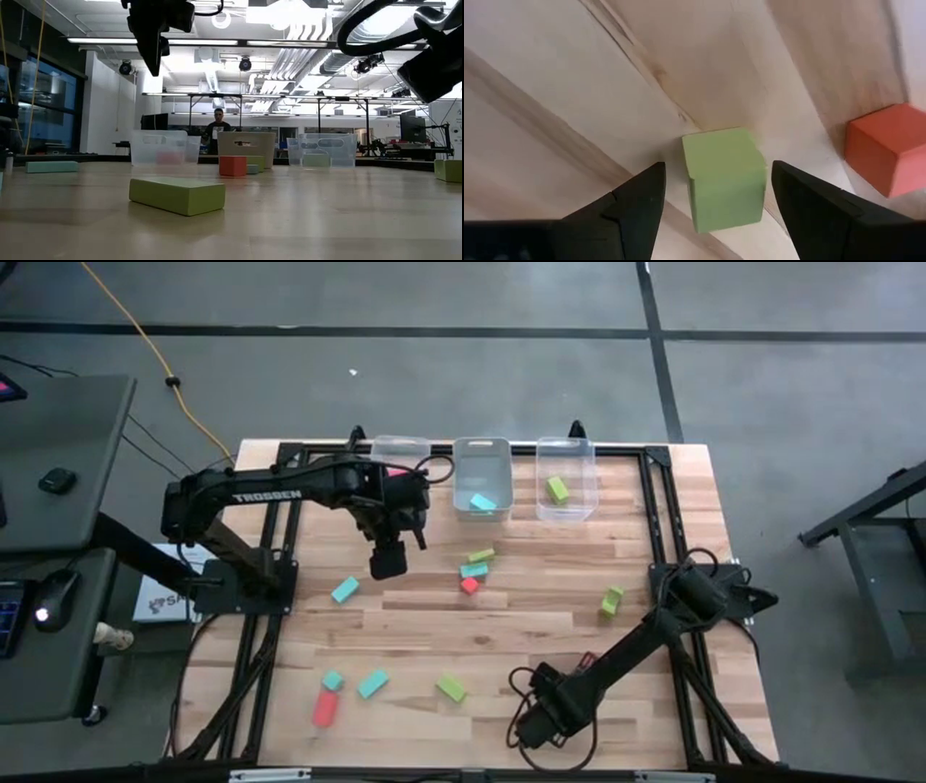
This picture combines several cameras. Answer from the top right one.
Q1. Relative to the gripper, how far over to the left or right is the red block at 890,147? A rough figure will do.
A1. 7 centimeters to the right

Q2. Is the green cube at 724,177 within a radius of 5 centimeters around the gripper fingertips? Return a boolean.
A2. True

